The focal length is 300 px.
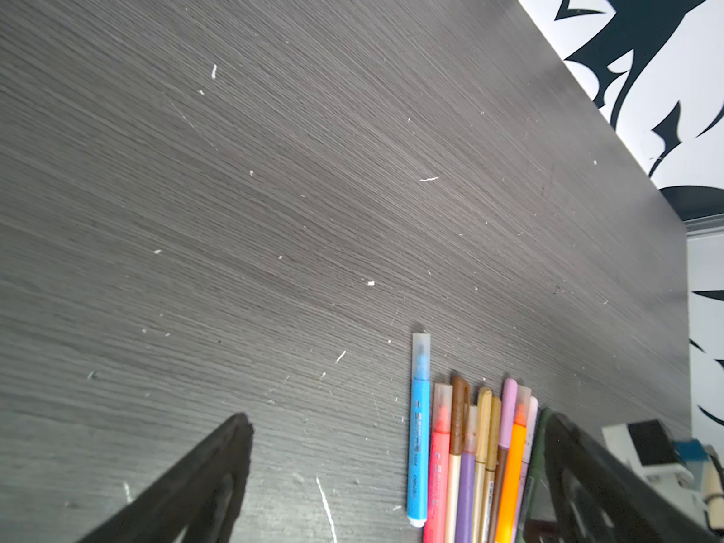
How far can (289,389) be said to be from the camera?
21.5cm

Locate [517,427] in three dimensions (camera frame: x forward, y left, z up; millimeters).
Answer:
(291, -156, -144)

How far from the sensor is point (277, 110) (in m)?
0.23

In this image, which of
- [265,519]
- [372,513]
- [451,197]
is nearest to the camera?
[265,519]

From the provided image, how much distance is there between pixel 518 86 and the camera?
38.0cm

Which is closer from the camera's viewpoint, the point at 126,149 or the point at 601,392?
the point at 126,149

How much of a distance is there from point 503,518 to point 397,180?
30.4 centimetres

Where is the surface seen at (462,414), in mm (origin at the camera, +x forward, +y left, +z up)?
(261, -89, -116)

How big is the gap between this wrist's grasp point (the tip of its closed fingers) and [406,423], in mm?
172

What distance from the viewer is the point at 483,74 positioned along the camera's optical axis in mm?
349

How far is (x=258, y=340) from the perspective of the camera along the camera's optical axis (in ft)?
0.69

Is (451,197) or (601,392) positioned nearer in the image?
(451,197)

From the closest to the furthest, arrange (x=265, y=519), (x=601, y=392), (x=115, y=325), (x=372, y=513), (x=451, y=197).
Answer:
(x=115, y=325) < (x=265, y=519) < (x=372, y=513) < (x=451, y=197) < (x=601, y=392)

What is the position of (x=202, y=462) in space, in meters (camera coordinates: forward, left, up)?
(0.079, 0.038, -0.043)

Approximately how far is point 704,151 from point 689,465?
61.6 centimetres

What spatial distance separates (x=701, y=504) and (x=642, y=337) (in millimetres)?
342

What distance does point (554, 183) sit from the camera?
39.0 centimetres

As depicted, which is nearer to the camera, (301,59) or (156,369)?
(156,369)

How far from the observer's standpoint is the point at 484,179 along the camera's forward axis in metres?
0.33

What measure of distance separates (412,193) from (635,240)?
48.4 centimetres

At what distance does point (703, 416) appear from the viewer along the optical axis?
1.761 ft

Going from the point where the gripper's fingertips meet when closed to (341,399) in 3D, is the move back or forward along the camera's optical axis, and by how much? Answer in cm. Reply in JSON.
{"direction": "forward", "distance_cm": 13.4}

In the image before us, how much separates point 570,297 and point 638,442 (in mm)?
185

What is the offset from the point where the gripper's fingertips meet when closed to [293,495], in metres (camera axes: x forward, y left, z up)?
(0.114, 0.053, -0.089)

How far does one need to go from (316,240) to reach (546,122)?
38.4 centimetres

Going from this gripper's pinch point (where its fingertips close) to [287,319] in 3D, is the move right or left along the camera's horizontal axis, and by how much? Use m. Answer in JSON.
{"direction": "left", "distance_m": 0.060}

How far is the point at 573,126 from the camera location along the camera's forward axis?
1.424 feet
